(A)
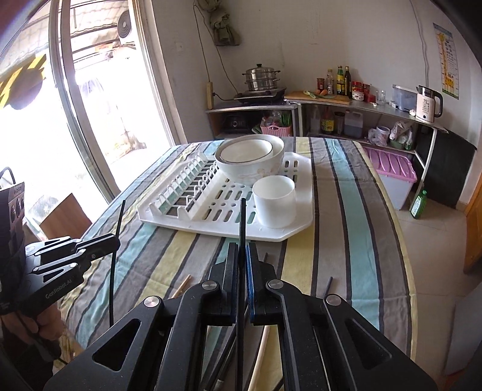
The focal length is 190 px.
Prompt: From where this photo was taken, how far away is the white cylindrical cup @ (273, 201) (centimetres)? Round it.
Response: about 26 cm

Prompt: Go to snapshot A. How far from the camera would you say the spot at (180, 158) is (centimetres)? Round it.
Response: about 62 cm

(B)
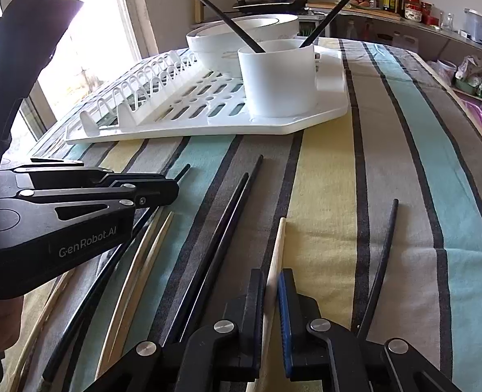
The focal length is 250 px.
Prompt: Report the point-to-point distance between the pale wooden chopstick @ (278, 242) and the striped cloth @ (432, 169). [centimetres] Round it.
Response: about 14 cm

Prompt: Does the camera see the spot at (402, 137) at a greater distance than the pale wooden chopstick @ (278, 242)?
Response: yes

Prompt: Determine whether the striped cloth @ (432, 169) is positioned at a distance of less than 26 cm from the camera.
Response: yes

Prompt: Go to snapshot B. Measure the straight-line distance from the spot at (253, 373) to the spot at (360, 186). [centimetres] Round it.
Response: about 14 cm

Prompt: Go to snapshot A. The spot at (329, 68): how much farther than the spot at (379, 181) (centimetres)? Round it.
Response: about 74 cm

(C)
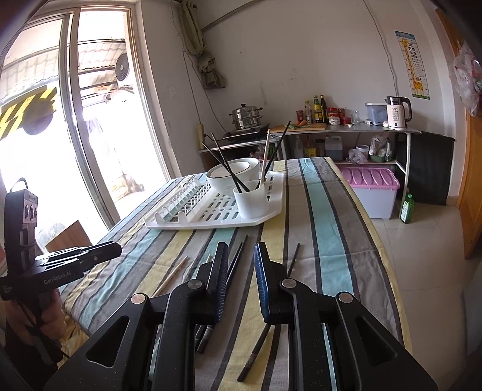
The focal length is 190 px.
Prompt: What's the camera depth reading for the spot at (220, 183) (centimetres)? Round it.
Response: about 47 cm

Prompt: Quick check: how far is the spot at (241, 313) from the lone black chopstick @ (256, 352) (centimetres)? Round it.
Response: about 6 cm

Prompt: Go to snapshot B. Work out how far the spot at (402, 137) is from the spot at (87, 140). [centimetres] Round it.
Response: about 35 cm

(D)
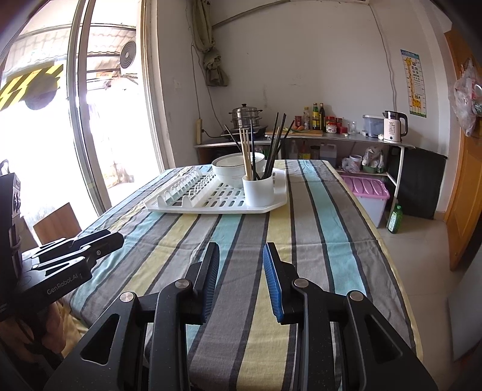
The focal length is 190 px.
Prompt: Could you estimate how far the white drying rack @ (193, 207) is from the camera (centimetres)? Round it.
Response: about 44 cm

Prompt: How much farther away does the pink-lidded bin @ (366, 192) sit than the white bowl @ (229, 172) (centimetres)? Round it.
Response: about 70 cm

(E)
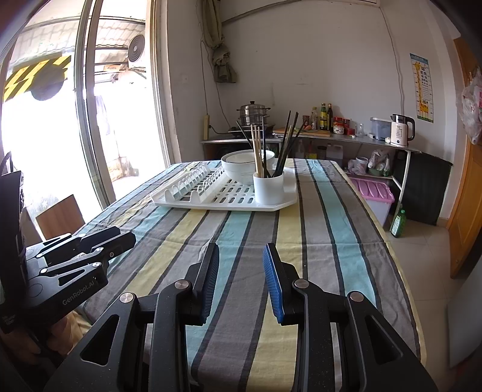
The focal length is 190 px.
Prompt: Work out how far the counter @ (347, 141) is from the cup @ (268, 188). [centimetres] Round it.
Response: about 107 cm

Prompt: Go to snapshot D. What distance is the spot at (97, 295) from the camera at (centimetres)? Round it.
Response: about 21 cm

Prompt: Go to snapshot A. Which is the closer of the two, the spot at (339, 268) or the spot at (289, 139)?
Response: the spot at (339, 268)

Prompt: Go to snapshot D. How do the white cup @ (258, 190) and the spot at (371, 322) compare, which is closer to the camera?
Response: the spot at (371, 322)

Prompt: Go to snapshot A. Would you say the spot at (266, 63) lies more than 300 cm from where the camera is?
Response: no

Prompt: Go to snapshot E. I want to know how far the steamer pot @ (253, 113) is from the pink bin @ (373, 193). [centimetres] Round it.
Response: about 120 cm

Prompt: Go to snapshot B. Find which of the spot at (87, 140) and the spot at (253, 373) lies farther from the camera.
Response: the spot at (87, 140)

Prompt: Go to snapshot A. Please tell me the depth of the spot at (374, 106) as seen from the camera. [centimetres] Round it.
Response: about 87 cm

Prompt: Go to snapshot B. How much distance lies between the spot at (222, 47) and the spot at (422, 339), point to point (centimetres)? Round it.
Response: about 32 cm

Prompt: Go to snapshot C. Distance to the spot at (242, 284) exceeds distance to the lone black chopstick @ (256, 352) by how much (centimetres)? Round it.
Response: about 10 cm

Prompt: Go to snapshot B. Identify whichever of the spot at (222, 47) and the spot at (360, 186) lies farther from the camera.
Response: the spot at (222, 47)

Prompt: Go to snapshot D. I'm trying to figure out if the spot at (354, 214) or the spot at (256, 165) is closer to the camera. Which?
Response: the spot at (354, 214)

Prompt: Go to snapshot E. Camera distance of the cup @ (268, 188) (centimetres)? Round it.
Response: about 38 cm

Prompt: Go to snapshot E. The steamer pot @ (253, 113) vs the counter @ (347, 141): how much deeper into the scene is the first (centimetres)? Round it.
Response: about 36 cm

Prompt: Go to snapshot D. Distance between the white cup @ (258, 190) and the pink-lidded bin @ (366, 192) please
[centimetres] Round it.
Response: about 122 cm

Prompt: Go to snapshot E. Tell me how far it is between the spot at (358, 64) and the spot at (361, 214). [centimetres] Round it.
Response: about 169 cm

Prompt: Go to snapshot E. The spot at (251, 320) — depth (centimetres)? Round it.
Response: about 18 cm

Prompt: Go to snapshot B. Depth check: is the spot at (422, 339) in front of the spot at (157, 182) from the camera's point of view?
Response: yes

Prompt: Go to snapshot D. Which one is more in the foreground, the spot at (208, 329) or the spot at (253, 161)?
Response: the spot at (208, 329)

